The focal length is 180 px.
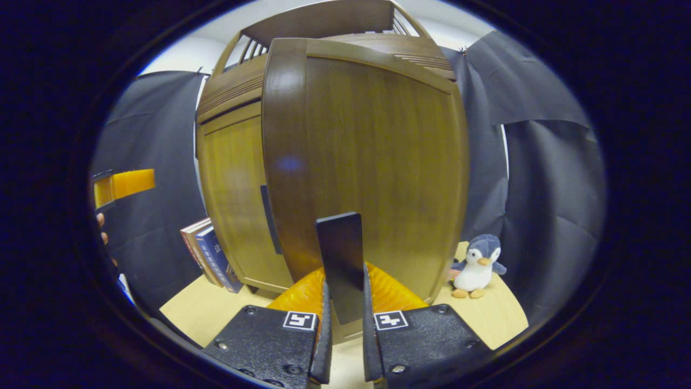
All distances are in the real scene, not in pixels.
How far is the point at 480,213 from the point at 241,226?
43.46 inches

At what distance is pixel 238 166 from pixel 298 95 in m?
0.232

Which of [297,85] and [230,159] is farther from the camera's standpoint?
[230,159]

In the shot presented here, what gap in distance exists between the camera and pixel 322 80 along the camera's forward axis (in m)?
0.115

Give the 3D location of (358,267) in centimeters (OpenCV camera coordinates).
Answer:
(0.8, 5.9, 12.0)

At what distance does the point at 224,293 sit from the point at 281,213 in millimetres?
612

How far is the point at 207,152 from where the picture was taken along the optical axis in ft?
0.881

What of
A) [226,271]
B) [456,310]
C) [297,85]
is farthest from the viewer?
[226,271]

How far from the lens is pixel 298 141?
12.4 cm

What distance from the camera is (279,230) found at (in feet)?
0.437

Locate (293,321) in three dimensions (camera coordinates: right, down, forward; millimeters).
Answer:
(-24, 63, 56)

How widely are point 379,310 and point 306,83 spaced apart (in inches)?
7.32

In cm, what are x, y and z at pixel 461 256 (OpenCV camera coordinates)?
(49.4, 28.2, 58.8)

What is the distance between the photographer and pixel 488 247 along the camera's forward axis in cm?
31.1

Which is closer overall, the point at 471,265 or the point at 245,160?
the point at 245,160

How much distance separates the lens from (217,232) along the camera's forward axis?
13.30 inches

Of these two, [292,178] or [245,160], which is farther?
[245,160]

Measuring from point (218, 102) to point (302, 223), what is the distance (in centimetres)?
34.8

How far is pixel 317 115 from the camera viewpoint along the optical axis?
124 millimetres

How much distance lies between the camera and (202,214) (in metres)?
0.648

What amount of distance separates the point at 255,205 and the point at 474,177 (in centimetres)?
97.8

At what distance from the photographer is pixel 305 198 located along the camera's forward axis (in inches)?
5.39

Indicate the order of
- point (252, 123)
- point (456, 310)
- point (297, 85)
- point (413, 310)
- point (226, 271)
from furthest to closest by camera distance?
point (226, 271) > point (456, 310) > point (252, 123) > point (297, 85) > point (413, 310)
